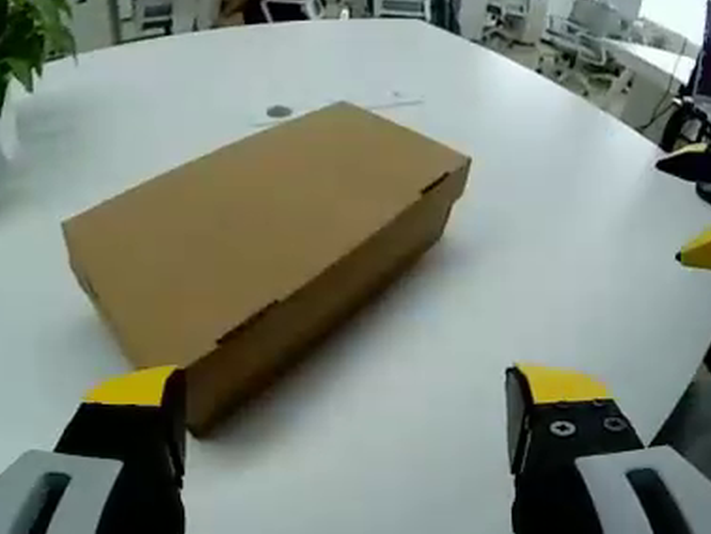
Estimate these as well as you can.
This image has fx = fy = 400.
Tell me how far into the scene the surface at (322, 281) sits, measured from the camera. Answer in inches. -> 9.1
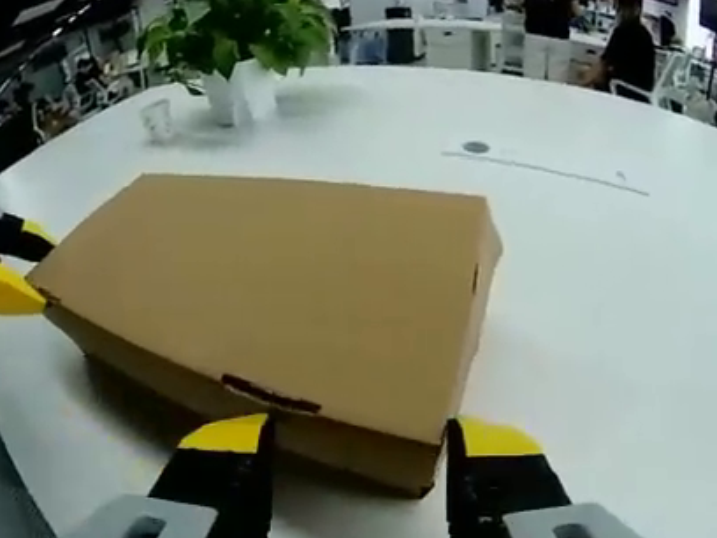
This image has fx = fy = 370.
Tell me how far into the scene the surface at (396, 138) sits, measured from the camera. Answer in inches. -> 20.7
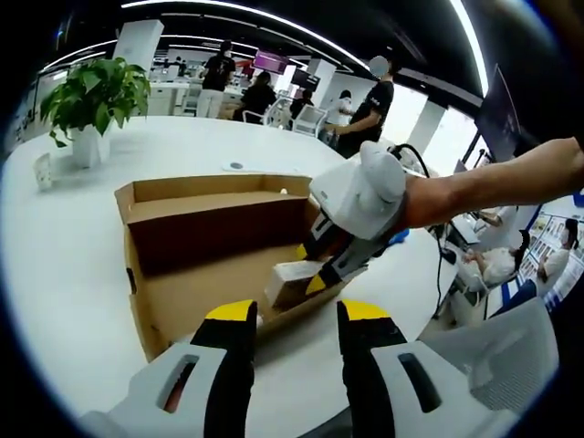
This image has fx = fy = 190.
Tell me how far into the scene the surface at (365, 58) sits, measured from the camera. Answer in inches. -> 143.1
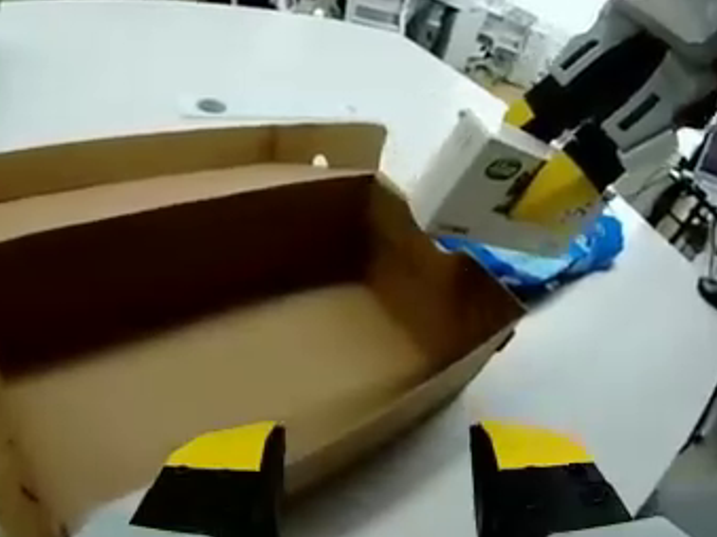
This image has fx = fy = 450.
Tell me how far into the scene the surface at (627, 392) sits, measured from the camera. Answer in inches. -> 14.1
